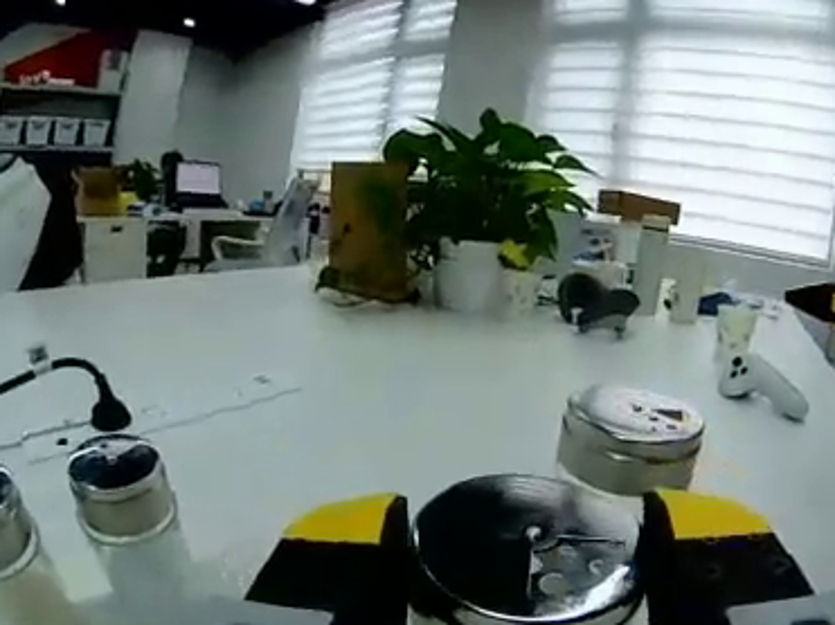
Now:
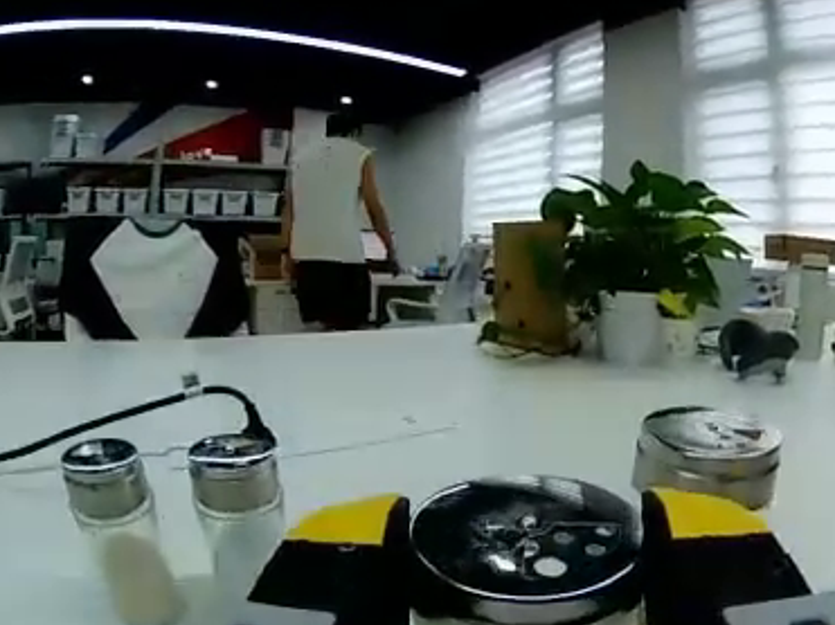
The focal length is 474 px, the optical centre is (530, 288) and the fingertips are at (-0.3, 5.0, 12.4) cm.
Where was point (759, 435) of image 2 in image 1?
[681, 415]
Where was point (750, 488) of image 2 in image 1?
[673, 471]
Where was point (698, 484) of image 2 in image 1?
[628, 466]
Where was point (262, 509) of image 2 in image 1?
[157, 528]
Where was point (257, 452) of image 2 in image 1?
[142, 460]
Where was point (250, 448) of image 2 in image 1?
[132, 453]
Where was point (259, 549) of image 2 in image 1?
[163, 570]
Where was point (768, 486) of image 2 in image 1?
[689, 468]
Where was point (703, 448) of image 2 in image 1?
[635, 431]
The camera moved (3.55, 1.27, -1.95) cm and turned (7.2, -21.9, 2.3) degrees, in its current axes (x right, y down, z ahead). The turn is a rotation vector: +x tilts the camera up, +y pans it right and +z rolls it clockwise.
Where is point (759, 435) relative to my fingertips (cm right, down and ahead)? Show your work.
Match in image 1: (681, 415)
Lens distortion: too large to triangulate
Estimated depth ≈ 14.6 cm
Right of the camera ≈ 8.0 cm
Down from the camera ≈ 5.1 cm
Offset = (right, down, depth) - fingertips = (8.0, 5.1, 14.6) - (-0.3, 5.0, 12.4) = (8.3, 0.1, 2.2) cm
Between the fingers? no
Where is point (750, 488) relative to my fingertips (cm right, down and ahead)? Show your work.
Match in image 1: (673, 471)
Lens distortion: significant, but it mostly cancels in the depth
Corrected for the turn = (673, 471) rotated by (-7.2, 21.9, -2.3) degrees = (942, 587)
Parallax in x = 942 - 750 = 192 px
Pixels from centre = 942 - 530 = 412 px
Depth = (focal length · move right - pixels from centre · move ahead) / parallax = (474 · 3.55 - 412 · (-1.95)) / 192 = (1682.7 - (-803.4)) / 192 = 2486.1 / 192 = 12.9 cm
Right of the camera ≈ 7.0 cm
Down from the camera ≈ 6.4 cm
Offset = (right, down, depth) - fingertips = (7.0, 6.4, 12.9) - (-0.3, 5.0, 12.4) = (7.3, 1.4, 0.5) cm
Between the fingers? no
